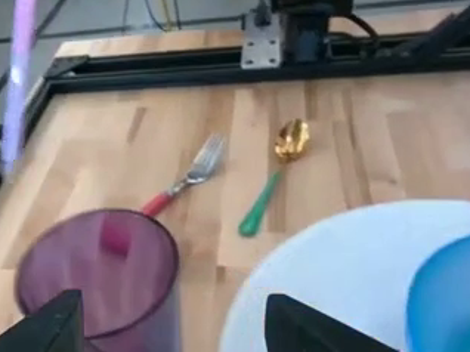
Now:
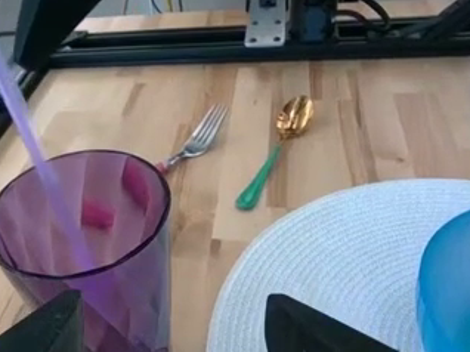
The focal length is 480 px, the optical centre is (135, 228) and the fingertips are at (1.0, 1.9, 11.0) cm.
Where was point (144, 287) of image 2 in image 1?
[156, 314]
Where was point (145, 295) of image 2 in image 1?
[157, 321]
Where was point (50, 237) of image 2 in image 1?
[68, 270]
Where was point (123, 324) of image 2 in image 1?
[136, 350]
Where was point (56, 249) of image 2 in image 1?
[74, 281]
